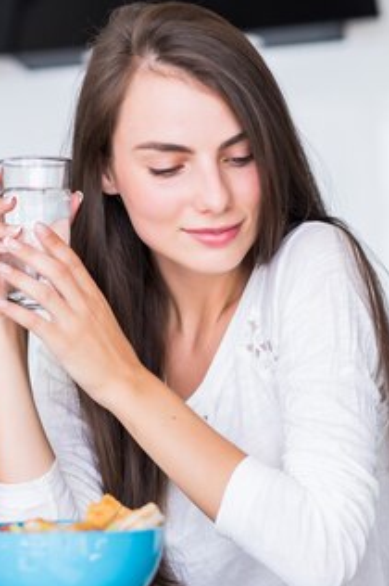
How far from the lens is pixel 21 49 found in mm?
3489

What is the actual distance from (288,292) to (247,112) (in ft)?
0.65

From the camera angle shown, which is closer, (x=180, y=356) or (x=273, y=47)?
(x=180, y=356)

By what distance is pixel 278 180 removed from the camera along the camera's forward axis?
1.50 meters

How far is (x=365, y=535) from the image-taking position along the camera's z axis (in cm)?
127

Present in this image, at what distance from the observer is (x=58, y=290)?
1.32m

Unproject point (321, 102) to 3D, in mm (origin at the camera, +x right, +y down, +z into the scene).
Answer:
(307, -459, 3416)

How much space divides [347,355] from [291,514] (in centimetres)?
22

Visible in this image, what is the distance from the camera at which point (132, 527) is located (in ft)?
3.60

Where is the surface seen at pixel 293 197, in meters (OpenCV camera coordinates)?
(0.11, -0.11, 1.59)

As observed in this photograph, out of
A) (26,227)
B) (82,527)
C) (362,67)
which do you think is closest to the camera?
(82,527)

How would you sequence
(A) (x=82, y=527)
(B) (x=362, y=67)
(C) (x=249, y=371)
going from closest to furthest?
1. (A) (x=82, y=527)
2. (C) (x=249, y=371)
3. (B) (x=362, y=67)

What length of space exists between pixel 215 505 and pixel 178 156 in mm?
410

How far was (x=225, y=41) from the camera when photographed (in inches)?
59.3

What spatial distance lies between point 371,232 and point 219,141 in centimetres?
191

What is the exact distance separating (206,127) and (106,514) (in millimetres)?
509

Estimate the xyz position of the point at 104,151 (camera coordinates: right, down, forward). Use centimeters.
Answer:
(-10, -16, 162)

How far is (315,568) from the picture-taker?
1246mm

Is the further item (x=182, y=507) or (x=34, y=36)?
(x=34, y=36)

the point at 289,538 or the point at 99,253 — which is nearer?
the point at 289,538

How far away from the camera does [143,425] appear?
4.17 feet

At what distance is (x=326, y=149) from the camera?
3.38 m

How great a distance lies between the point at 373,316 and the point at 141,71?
0.37 metres
